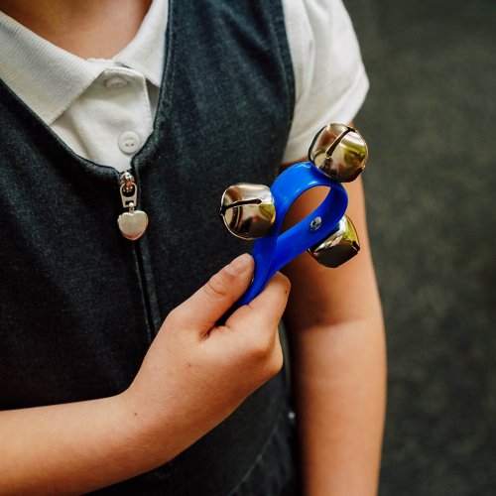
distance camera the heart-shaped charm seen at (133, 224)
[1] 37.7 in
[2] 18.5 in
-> [2]
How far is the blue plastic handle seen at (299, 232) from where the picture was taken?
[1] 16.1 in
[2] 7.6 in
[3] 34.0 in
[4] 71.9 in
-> [1]
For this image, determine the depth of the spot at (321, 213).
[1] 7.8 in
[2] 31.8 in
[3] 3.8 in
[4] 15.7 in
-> [4]
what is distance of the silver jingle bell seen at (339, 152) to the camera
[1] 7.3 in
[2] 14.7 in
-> [2]
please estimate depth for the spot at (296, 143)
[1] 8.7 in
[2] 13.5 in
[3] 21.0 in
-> [3]
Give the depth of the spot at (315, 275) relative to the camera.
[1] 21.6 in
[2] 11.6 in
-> [1]
